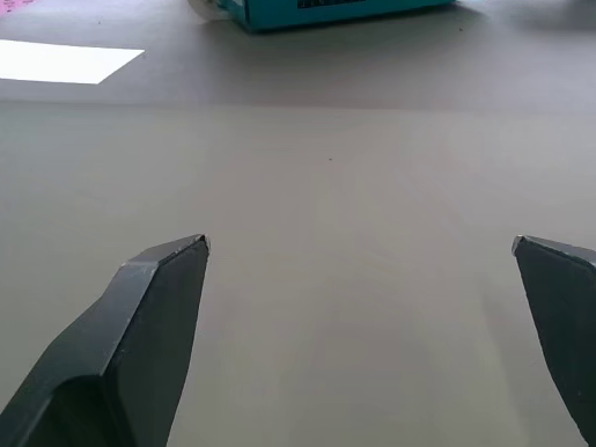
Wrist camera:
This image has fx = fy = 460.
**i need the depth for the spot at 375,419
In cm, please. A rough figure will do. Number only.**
11

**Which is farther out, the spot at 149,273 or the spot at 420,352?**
spot at 420,352

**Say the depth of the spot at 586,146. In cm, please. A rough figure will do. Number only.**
22

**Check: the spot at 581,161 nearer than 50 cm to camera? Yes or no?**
yes

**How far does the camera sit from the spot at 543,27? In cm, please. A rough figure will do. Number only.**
39

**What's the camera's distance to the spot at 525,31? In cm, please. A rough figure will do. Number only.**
38

